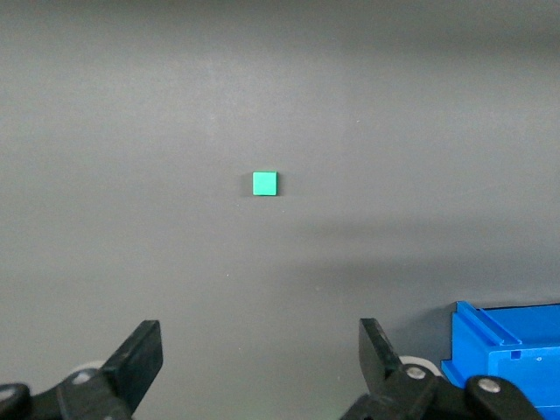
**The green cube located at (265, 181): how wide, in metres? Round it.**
0.04 m

